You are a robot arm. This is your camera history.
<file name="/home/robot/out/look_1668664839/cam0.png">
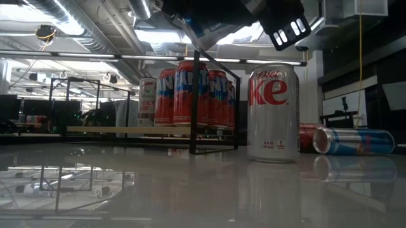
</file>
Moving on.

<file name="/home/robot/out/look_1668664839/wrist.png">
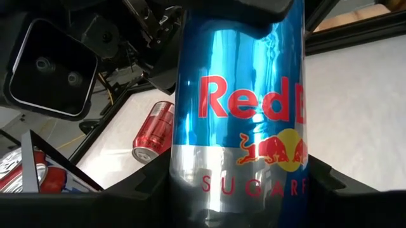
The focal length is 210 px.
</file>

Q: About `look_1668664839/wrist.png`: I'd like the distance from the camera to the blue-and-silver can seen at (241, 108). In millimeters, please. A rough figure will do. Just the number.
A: 66
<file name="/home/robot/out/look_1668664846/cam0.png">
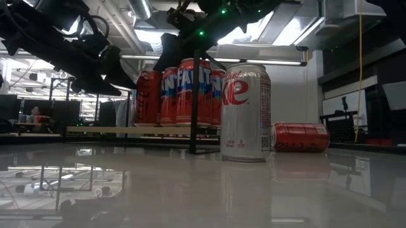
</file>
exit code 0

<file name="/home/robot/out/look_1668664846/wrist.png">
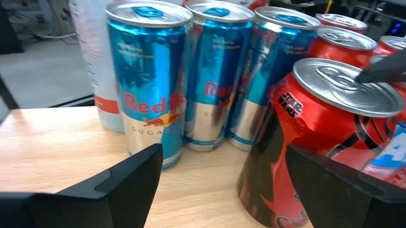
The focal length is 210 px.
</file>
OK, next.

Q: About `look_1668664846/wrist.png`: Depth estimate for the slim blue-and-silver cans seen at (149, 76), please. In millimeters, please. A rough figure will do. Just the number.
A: 128
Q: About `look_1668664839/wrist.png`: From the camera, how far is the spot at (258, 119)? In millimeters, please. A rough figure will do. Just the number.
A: 65
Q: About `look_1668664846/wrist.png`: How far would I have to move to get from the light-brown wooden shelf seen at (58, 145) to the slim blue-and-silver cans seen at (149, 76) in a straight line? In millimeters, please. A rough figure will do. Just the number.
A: 146
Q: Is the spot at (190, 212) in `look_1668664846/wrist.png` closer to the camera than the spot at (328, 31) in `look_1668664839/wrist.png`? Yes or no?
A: yes
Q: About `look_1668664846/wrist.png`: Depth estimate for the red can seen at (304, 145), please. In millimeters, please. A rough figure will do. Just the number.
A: 105
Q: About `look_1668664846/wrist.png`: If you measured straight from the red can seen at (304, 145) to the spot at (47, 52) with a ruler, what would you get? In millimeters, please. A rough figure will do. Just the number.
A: 2566
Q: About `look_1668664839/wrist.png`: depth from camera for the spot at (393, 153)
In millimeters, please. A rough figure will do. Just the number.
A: 241
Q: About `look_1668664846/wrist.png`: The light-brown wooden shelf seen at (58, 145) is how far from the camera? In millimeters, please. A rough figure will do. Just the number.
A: 203
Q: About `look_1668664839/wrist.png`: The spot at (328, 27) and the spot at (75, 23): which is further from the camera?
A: spot at (328, 27)
